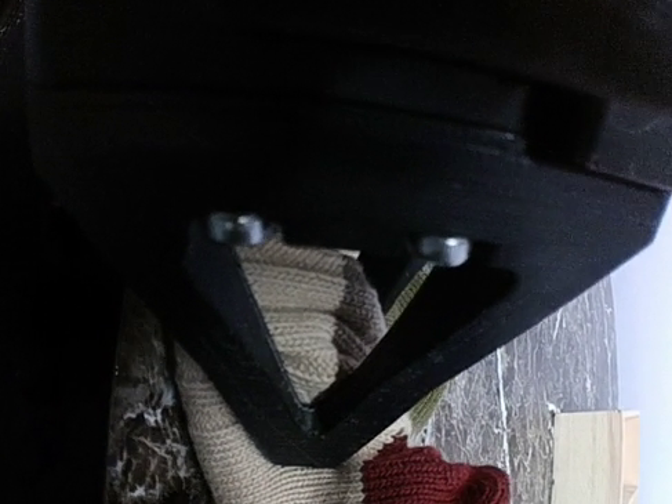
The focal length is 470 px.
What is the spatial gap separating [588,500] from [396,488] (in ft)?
0.913

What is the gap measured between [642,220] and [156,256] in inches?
1.98

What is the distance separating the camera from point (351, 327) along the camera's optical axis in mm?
102

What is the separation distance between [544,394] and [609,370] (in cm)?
32.2

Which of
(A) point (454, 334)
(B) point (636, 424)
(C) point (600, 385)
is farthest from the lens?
(C) point (600, 385)

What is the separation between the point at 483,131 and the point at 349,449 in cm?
6.8

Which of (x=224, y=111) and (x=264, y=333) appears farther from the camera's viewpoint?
(x=264, y=333)

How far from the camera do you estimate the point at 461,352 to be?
0.063 metres

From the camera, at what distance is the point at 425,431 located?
0.173 metres

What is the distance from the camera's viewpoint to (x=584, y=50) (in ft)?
0.098

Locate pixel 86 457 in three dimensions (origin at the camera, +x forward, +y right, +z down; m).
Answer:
(0.079, -0.050, 0.041)

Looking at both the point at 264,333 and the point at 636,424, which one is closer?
the point at 264,333

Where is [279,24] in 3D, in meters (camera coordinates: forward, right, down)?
(0.030, -0.004, -0.016)

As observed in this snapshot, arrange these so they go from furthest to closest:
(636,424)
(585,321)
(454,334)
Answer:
1. (585,321)
2. (636,424)
3. (454,334)

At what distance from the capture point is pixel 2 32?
0.256ft

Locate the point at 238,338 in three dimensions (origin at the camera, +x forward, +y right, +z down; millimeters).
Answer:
(61, -13, 11)

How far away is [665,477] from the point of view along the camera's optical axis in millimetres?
519

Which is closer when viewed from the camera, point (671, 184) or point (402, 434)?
point (671, 184)

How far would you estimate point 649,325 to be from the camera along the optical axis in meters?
0.606

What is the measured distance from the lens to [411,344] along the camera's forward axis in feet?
0.221

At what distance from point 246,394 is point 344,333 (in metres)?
0.033

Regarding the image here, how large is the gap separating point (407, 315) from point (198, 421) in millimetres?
51

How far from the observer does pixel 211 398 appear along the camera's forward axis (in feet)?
0.293
